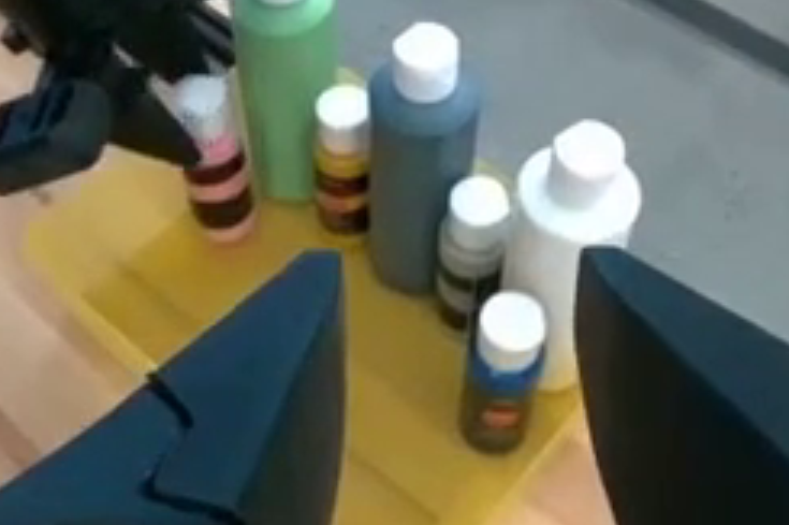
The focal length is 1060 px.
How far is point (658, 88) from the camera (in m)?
1.782
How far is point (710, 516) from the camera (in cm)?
7.3
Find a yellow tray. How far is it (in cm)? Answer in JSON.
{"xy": [149, 281], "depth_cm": 55.4}
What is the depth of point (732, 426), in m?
0.069
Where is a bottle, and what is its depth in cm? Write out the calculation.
Pixel: (423, 88)
Endpoints: (370, 158), (470, 160)
Apparent size = sqrt((470 - 370)^2 + (160 - 158)^2) = 100 px
Physical size: about 4.5 cm
Depth = focal length * physical size / apparent size = 1060 * 4.5 / 100 = 47.7 cm
